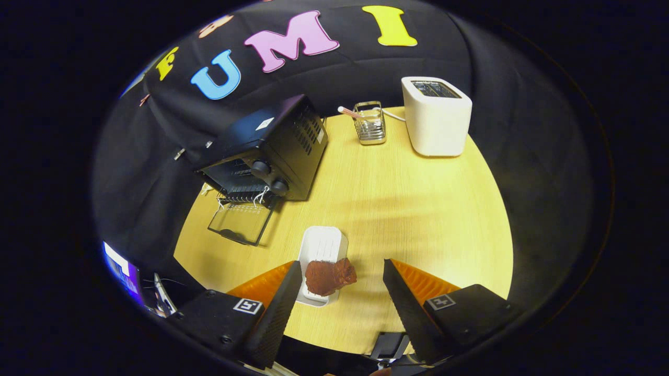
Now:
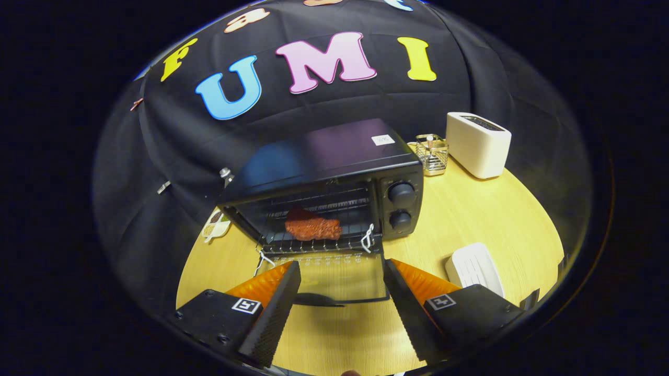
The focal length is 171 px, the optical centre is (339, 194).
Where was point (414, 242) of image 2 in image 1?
[305, 205]
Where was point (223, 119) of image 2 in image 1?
[217, 99]
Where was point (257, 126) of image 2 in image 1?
[244, 101]
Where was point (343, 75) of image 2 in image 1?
[306, 51]
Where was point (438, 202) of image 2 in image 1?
[349, 174]
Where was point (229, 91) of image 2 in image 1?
[216, 78]
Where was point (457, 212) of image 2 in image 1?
[359, 187]
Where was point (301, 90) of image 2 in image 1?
[271, 69]
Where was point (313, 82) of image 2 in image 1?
[281, 61]
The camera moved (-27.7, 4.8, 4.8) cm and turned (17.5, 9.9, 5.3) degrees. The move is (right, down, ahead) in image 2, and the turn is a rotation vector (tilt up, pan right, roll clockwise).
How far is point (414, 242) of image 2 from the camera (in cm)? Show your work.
In image 1: (305, 205)
Lens distortion: too large to triangulate
Depth by eye ≈ 29.6 cm
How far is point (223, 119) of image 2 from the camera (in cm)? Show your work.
In image 1: (217, 99)
Lens distortion: too large to triangulate
Depth by eye ≈ 55.0 cm
